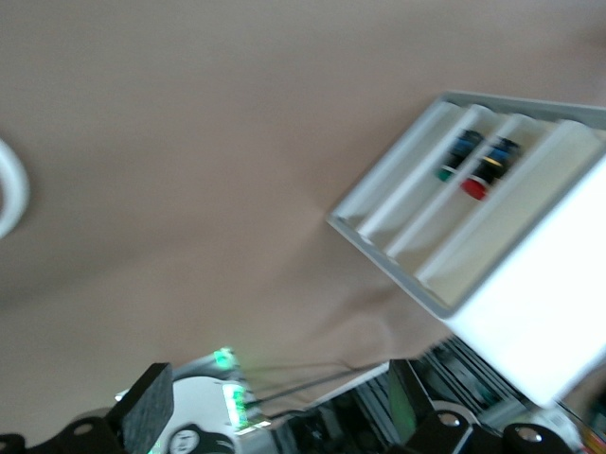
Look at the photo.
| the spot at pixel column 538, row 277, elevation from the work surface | 287 millimetres. |
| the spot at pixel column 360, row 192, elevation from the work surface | 19 millimetres. |
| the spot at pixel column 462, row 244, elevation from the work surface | 223 millimetres. |
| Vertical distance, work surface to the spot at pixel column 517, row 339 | 288 millimetres. |
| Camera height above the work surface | 498 millimetres. |
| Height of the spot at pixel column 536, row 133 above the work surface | 178 millimetres. |
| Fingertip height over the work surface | 384 millimetres. |
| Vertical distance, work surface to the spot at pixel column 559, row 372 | 289 millimetres. |
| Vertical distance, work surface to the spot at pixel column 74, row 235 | 0 millimetres. |
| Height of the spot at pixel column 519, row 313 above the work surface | 287 millimetres. |
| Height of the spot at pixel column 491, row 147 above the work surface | 158 millimetres. |
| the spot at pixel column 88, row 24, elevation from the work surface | 0 millimetres. |
